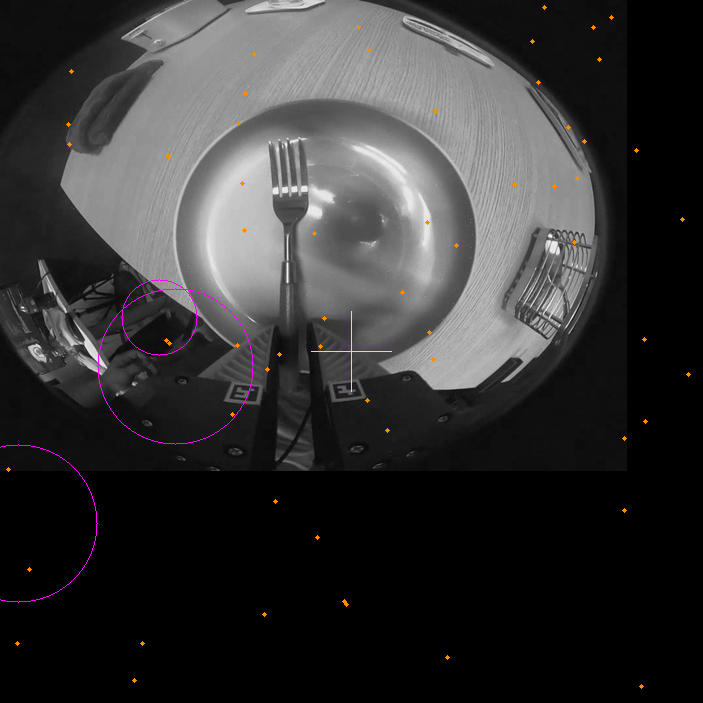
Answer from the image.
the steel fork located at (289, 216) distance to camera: 0.141m
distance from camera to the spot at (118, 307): 0.838m
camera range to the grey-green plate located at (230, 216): 0.146m
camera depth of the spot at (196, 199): 0.130m
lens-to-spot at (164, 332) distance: 0.786m
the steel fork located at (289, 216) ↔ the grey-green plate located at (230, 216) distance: 0.044m
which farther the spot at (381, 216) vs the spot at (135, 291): The spot at (135, 291)
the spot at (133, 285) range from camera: 0.928m
